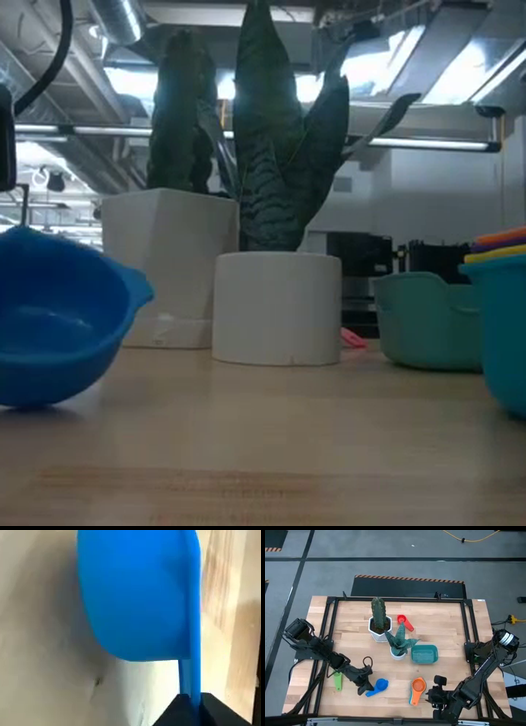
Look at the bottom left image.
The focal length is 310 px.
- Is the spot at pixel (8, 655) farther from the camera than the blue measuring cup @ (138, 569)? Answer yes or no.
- Yes
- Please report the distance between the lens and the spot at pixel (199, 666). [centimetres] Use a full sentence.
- The spot at pixel (199, 666) has a depth from the camera of 9 cm.
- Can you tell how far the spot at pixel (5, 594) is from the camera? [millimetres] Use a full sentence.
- The estimated depth of the spot at pixel (5, 594) from the camera is 119 mm.
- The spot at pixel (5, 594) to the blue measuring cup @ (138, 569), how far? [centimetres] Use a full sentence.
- The distance separating the spot at pixel (5, 594) and the blue measuring cup @ (138, 569) is roughly 6 cm.
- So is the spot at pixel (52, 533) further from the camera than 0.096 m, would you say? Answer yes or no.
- Yes
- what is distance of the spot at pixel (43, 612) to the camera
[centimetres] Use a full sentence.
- Relative to the camera, the spot at pixel (43, 612) sits at a depth of 13 cm.
